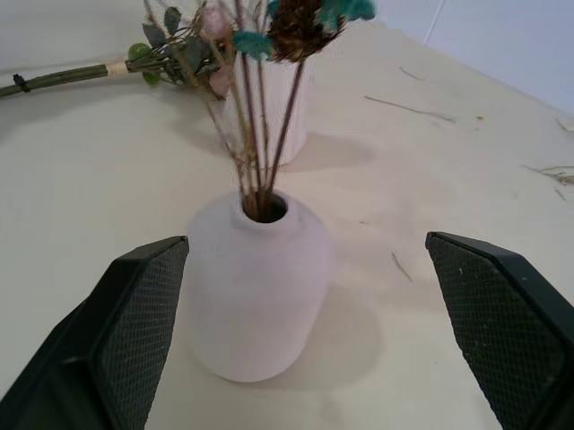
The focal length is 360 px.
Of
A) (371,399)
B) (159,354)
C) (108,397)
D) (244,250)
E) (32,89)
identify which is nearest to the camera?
(108,397)

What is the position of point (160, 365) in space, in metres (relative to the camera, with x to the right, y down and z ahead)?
(-0.028, 0.035, 0.080)

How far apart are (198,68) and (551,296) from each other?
0.36 metres

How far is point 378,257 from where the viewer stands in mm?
282

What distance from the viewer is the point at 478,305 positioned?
7.8 centimetres

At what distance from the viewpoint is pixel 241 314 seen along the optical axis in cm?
14.6

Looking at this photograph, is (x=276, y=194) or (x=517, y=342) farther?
(x=276, y=194)

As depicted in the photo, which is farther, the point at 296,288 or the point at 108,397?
the point at 296,288

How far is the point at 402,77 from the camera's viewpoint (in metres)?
0.54

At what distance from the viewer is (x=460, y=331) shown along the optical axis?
0.09 metres

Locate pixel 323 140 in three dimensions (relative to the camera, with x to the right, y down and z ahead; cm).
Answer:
(4.5, -8.1, 38.7)

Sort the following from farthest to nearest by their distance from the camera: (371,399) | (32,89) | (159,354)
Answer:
(32,89) → (371,399) → (159,354)

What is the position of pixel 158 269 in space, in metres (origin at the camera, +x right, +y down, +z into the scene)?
(-0.028, 0.012, 0.079)

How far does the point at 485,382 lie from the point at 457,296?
0.78 inches

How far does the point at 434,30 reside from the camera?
634 mm

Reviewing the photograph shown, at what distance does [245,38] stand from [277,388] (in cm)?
17.5

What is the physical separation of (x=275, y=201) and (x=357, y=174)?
221 mm

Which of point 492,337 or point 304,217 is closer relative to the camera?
point 492,337

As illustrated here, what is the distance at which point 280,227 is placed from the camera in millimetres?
143

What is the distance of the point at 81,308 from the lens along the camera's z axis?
0.204ft

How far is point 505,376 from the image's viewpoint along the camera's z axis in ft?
0.23

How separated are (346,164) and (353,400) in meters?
0.23
